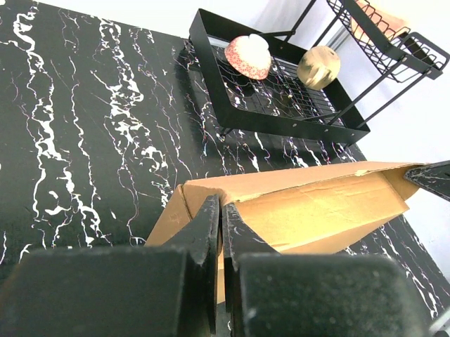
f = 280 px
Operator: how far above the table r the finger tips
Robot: 0.209 meters.
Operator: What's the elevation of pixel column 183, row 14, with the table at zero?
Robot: 0.039 meters.
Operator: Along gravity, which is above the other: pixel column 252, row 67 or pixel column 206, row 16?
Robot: Pixel column 206, row 16.
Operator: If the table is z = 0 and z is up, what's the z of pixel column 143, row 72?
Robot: 0.000 meters.
